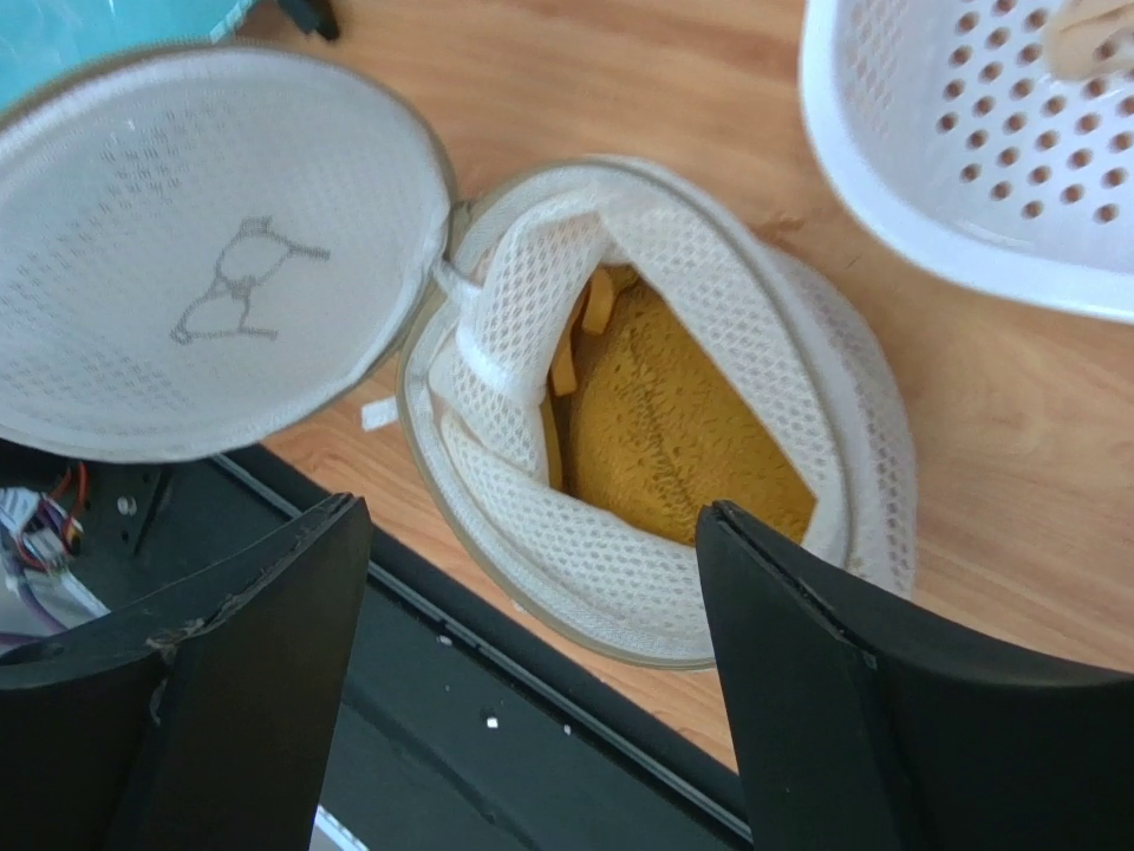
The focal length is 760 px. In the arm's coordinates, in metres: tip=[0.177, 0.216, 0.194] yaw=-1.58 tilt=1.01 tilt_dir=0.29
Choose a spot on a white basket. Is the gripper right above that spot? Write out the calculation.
White basket: pixel (1089, 196)
Spot straight below the gripper: (677, 494)
Gap right in the picture ~ 0.128 m
Gap up in the picture ~ 0.099 m
Picture right, in the arm's axes = (cos(yaw), sin(yaw)) = (cos(-1.58), sin(-1.58)) = (-0.009, -1.000)
Picture up, in the arm's axes = (-sin(yaw), cos(yaw)) = (1.000, -0.009)
Move = gap right * picture right + gap up * picture up = 0.128 * (-0.009, -1.000) + 0.099 * (1.000, -0.009) = (0.098, -0.129) m
Goal = tip + move = (0.177, 0.216) + (0.098, -0.129) = (0.275, 0.087) m
Length of the move = sqrt(0.098**2 + (-0.129)**2) = 0.162 m
Lined up (within 0.02 m)? 0.162 >= 0.02, so no
